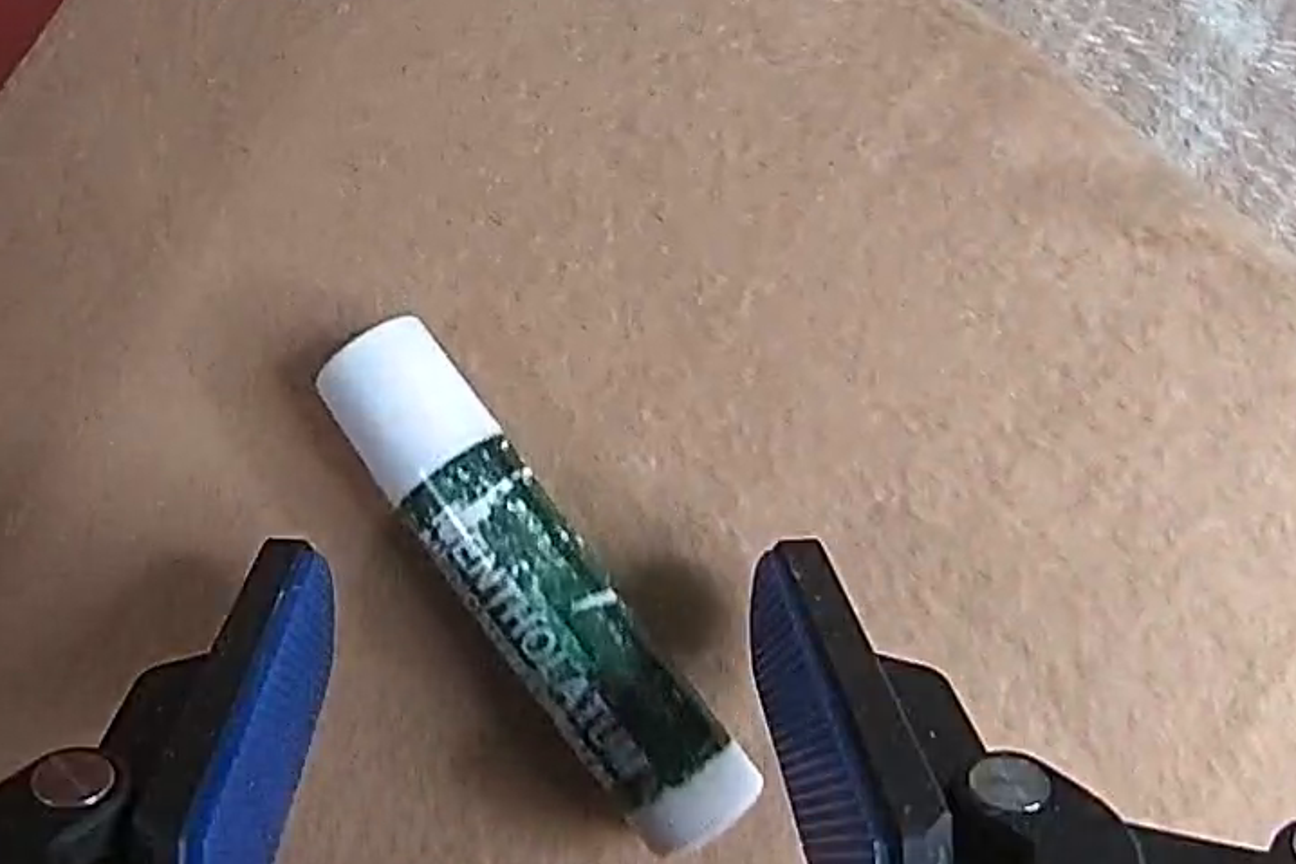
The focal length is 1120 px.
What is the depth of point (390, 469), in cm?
12.4
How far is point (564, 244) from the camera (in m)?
0.15
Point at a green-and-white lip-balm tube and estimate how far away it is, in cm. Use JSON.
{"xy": [535, 585], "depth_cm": 11.8}
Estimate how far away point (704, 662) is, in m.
0.13
